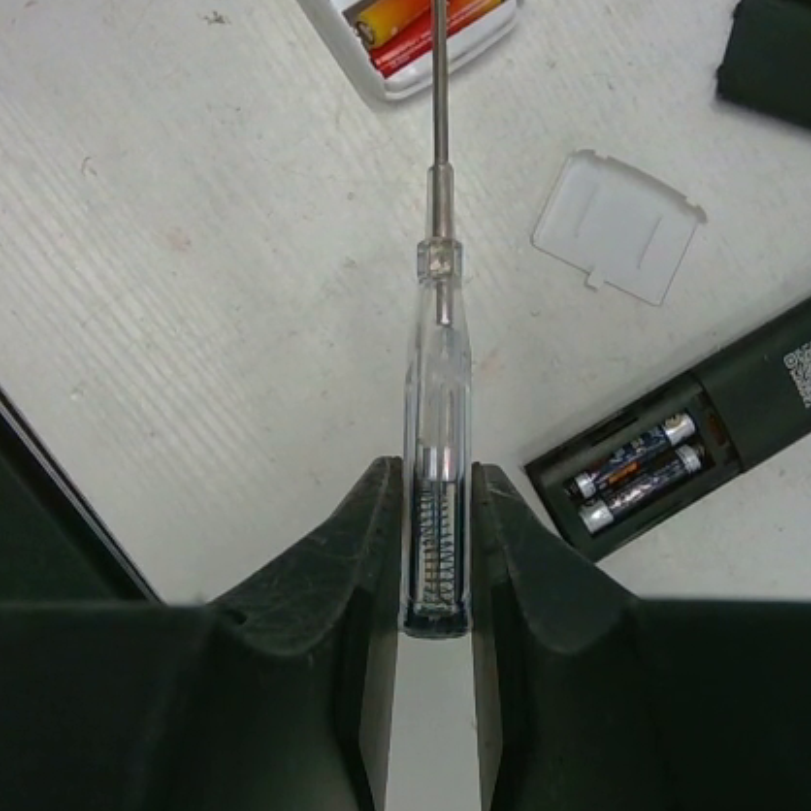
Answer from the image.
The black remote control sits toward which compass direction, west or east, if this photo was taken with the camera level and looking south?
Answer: west
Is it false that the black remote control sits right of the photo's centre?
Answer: no
